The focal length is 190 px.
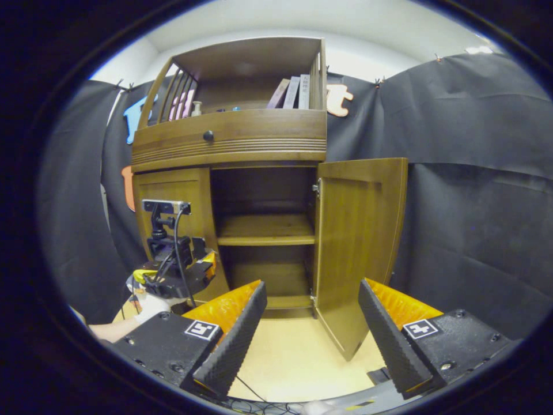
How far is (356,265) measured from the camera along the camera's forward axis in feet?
0.81

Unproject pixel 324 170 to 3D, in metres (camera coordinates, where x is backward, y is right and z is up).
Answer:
(-0.361, 0.097, 0.086)

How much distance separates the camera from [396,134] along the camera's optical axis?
2.558ft

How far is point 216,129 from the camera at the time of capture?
0.38 metres

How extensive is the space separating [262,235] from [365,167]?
0.36 metres

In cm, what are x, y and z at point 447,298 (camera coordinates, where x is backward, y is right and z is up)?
(-45.9, 74.9, -48.3)

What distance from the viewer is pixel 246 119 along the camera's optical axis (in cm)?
37.3

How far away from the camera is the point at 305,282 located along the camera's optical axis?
66.0cm

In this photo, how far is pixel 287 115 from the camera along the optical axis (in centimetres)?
37.2

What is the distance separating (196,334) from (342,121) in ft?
3.50

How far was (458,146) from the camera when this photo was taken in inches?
16.51

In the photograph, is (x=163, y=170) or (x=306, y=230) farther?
(x=306, y=230)

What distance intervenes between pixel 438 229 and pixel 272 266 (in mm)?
789

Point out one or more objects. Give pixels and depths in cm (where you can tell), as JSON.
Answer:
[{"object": "shoe cabinet", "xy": [229, 141], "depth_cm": 38.2}, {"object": "pale floor", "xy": [292, 363]}]

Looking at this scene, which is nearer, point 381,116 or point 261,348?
point 261,348

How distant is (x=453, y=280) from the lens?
0.45m

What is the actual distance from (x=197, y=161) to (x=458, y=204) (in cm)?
91.4

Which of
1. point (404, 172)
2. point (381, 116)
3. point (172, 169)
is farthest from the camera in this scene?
point (381, 116)
